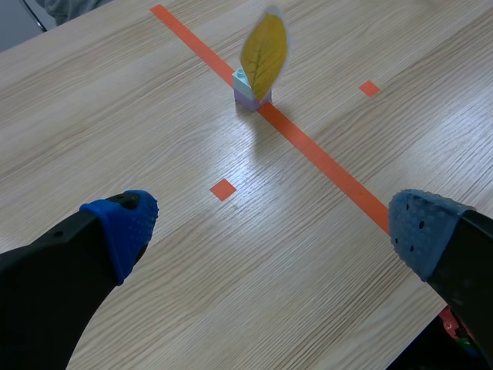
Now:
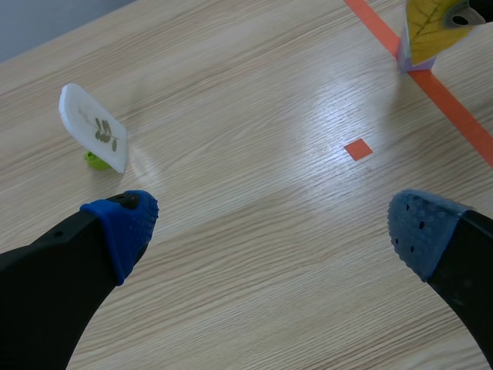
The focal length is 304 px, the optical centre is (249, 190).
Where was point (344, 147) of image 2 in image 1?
[210, 189]
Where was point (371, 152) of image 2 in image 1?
[235, 190]
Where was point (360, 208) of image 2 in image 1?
[233, 246]
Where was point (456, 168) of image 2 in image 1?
[309, 191]
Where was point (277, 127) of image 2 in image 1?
[143, 180]
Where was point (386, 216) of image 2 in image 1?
[257, 250]
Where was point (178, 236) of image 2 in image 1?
hidden
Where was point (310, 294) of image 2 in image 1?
[196, 347]
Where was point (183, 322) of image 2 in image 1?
out of view
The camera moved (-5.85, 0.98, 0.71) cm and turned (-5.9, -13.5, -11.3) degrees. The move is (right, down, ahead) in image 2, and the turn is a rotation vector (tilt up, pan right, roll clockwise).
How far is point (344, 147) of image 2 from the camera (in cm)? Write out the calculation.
Match in image 1: (210, 189)
Lens distortion: small
Without the rotation = (210, 189) rotated by (5.9, 13.5, 11.3) degrees = (286, 157)
Disparity in x = 286 - 344 = -58 px
Pixels from centre = 286 - 249 = 37 px
Depth = (focal length * move right - pixels from centre * move ahead) / disparity = (304 * (-5.85) - 37 * 0.71) / (-58) = (-1778.4 - 26.27) / (-58) = -1804.67 / (-58) = 31.1 cm
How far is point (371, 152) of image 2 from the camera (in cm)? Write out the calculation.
Match in image 1: (235, 190)
Lens distortion: small
Without the rotation = (235, 190) rotated by (5.9, 13.5, 11.3) degrees = (310, 163)
Disparity in x = 310 - 371 = -61 px
Pixels from centre = 310 - 249 = 61 px
Depth = (focal length * move right - pixels from centre * move ahead) / disparity = (304 * (-5.85) - 61 * 0.71) / (-61) = (-1778.4 - 43.31) / (-61) = -1821.71 / (-61) = 29.9 cm
